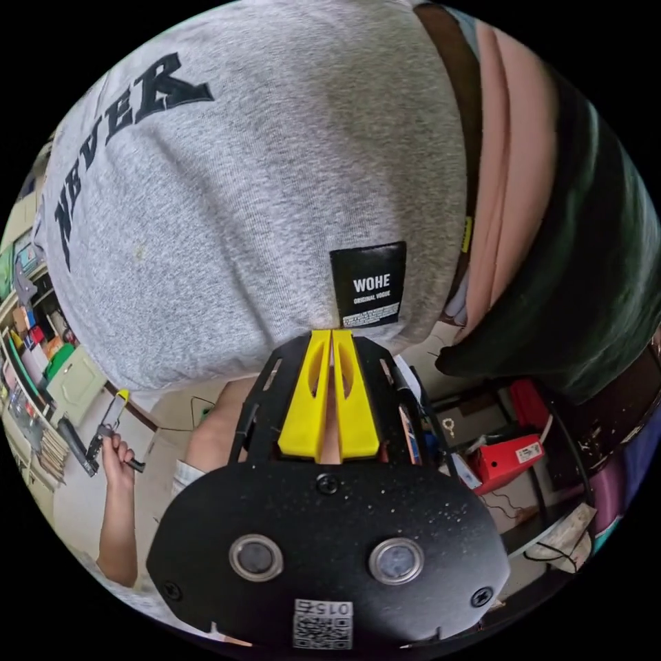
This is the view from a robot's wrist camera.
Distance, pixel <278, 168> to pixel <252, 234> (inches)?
Approx. 1.7 in.
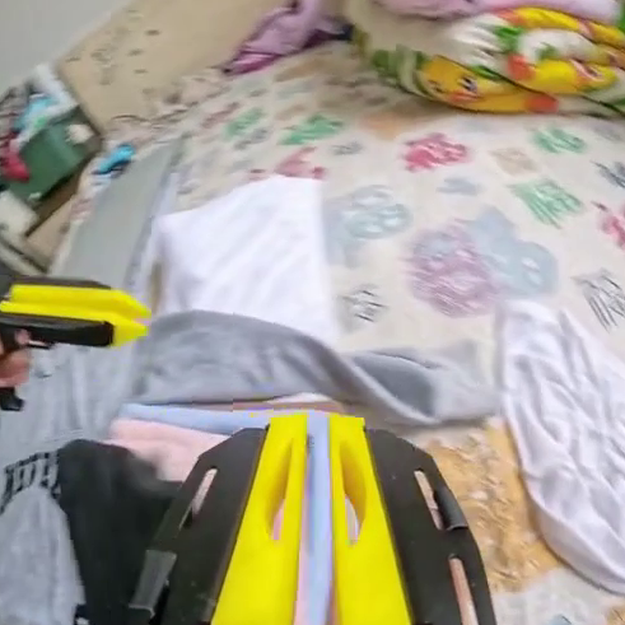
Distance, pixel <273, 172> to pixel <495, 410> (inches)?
Approx. 24.7 in.
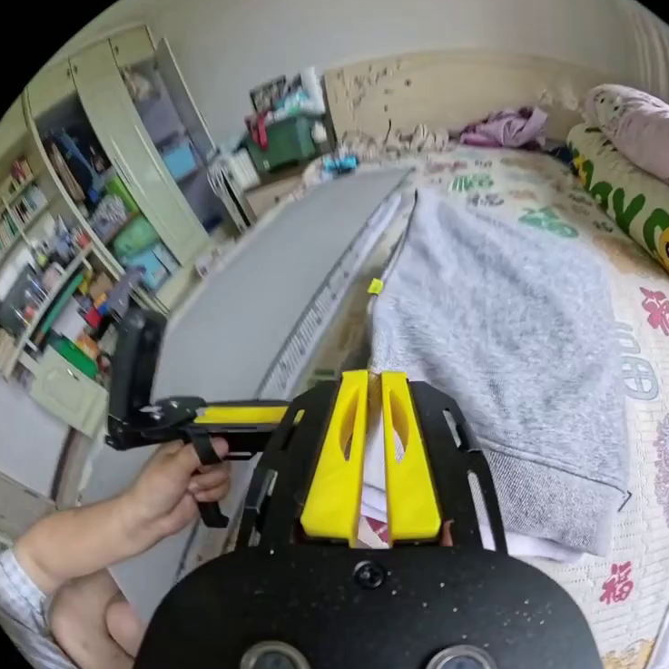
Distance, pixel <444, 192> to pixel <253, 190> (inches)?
Approx. 50.4 in.
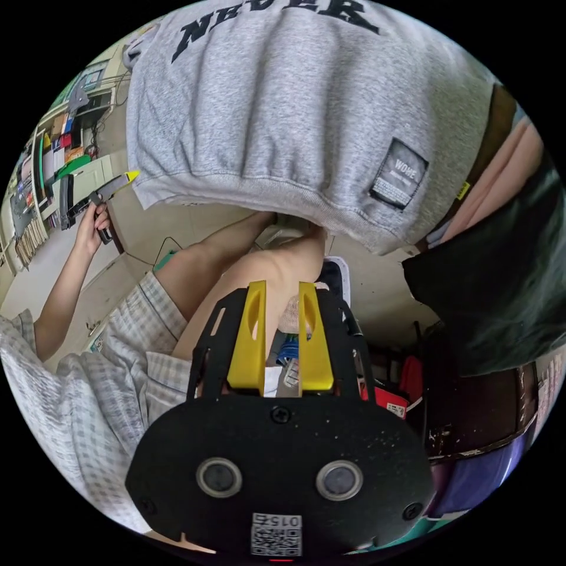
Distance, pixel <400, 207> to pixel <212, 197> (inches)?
Approx. 12.7 in.
